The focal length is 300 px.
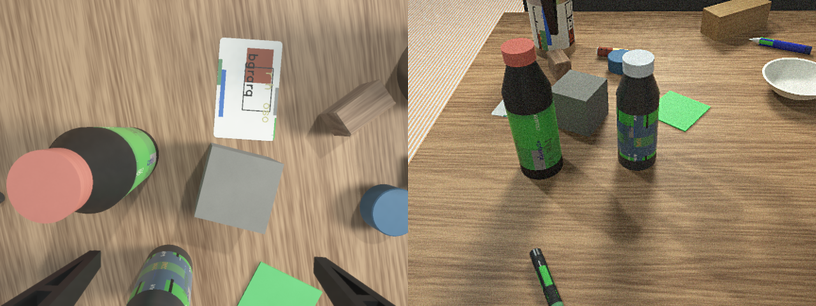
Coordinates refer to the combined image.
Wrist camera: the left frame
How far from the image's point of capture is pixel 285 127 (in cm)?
26.8

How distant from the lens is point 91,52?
26.3 centimetres

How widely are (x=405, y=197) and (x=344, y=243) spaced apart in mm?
65

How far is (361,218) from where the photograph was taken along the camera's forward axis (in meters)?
0.28

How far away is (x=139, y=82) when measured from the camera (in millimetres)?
265

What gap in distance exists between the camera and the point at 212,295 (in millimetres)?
281

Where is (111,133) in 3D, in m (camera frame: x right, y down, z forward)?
(-0.052, -0.011, 0.169)

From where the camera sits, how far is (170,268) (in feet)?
0.76

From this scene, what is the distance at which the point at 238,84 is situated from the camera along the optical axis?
26.4cm

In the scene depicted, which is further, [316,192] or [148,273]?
[316,192]

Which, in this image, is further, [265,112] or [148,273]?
[265,112]

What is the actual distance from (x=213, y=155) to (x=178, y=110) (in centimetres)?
7.0

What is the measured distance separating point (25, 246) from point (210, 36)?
0.828ft

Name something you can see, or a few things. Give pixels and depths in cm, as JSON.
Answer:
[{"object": "cube", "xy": [238, 188], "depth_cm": 21.9}, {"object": "card", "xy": [247, 88], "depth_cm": 26.5}, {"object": "block", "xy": [357, 108], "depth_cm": 23.5}, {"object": "cylinder", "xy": [385, 209], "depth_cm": 25.3}, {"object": "bottle", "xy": [75, 176], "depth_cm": 12.2}]

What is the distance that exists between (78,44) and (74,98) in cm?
4.6

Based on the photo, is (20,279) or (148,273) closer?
(148,273)

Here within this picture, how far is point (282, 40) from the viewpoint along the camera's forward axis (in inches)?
10.31

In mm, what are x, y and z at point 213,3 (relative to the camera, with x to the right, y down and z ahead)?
(8, -128, 259)
